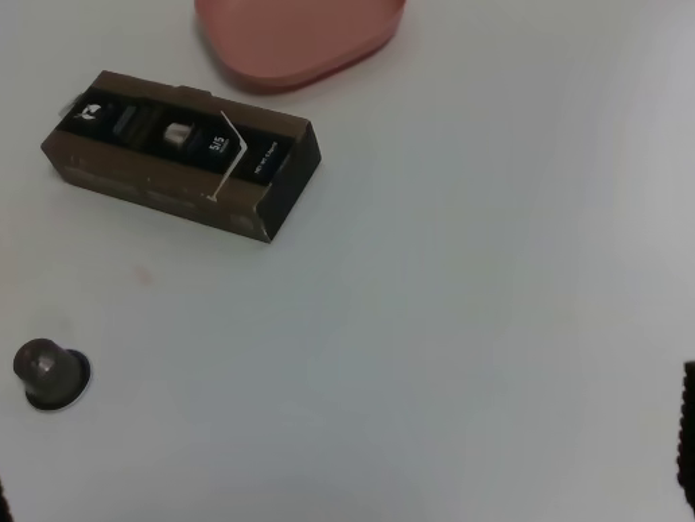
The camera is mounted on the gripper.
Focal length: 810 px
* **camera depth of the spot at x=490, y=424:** 37.6 cm
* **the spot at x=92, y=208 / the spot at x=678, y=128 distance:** 35.3 cm
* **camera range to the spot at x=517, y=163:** 47.7 cm
